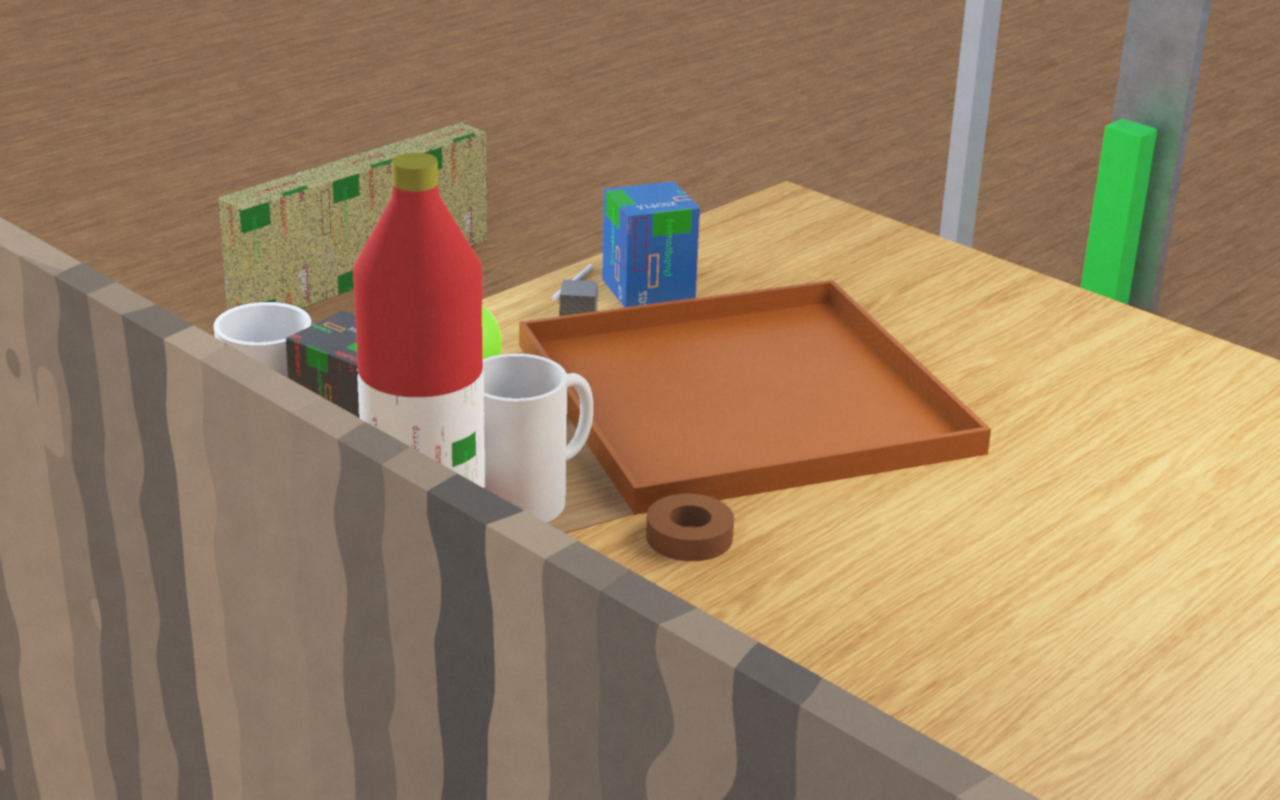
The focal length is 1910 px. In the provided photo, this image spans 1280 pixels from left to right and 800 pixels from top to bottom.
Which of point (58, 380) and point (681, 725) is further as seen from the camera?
point (58, 380)

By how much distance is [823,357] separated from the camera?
171.7cm

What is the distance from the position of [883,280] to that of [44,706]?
0.947 metres

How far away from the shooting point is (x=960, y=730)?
49.38 inches

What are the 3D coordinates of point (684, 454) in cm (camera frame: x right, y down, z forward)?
(3.6, 4.4, 155.6)

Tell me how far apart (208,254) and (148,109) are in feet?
2.884

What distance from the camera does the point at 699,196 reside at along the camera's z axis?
4165mm

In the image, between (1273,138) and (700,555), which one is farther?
(1273,138)

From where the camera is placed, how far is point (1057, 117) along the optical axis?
4.679 m

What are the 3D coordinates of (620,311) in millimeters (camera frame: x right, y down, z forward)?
(-18, -81, 1742)

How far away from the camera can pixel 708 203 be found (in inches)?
162.65

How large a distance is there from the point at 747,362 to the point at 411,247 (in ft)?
1.653

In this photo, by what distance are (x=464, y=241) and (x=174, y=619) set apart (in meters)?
0.358

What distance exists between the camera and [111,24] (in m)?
5.106

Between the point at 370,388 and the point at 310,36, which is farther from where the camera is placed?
the point at 310,36

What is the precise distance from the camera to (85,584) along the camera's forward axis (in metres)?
1.130

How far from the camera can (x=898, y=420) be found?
5.307ft
